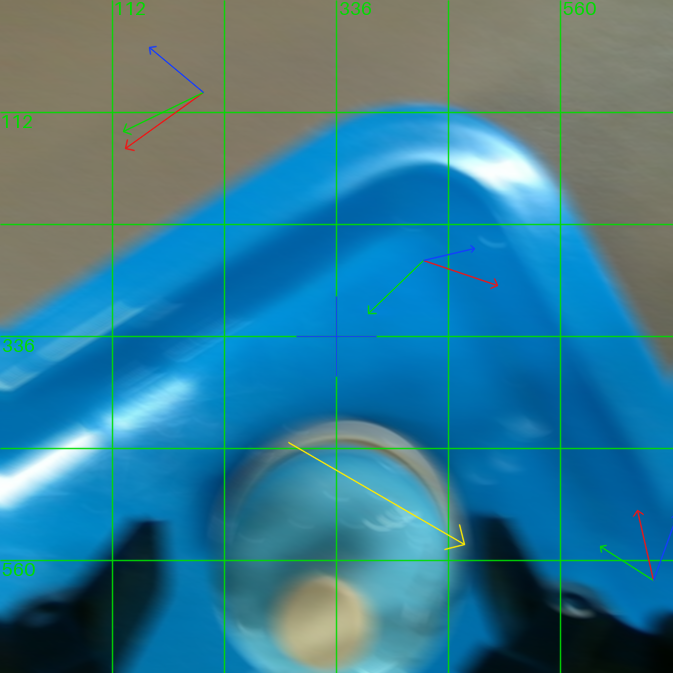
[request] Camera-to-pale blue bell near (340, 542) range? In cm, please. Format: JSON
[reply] {"estimate_cm": 12.2}
